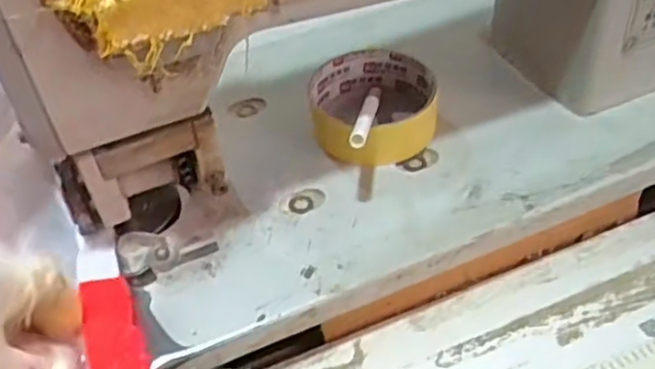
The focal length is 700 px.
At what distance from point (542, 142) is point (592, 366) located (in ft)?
0.442

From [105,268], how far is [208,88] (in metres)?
0.119

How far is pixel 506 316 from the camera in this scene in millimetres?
408

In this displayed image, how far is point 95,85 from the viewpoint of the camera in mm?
307

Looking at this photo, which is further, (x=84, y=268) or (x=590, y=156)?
(x=590, y=156)

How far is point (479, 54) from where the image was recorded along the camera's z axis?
0.498 m

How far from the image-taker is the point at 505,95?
470 millimetres

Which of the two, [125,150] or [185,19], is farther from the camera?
[125,150]

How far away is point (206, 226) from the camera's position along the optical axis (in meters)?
0.401

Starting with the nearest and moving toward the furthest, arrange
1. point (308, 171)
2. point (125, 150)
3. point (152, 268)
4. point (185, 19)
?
point (185, 19)
point (125, 150)
point (152, 268)
point (308, 171)

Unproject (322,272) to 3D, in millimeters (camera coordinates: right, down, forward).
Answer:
(-3, 46, 371)

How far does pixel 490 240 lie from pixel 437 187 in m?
0.044

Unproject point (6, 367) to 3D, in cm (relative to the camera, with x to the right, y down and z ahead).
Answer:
(-12.2, 6.9, 26.6)

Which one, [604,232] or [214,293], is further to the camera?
[604,232]

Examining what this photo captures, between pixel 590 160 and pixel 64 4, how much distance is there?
0.980 ft

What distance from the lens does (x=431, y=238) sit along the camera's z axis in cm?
38.4

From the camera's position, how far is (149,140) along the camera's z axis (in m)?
0.346

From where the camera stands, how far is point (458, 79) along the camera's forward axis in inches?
19.00

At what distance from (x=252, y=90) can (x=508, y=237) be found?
8.01 inches

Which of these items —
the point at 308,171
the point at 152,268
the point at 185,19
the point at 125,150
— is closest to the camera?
the point at 185,19

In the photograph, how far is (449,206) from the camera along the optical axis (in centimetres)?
39.8

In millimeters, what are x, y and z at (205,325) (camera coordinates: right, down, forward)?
(-61, 71, 354)

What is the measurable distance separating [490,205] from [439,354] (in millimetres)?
89
